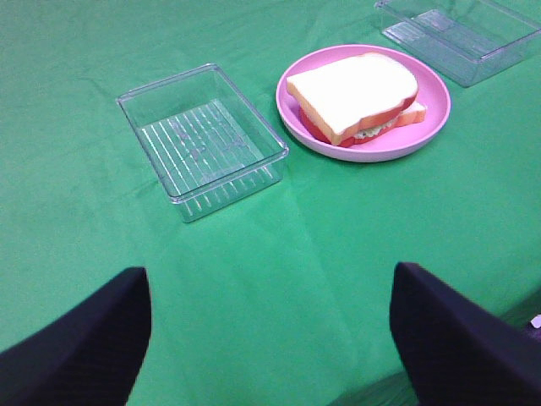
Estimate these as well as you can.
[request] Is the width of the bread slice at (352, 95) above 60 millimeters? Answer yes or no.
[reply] yes
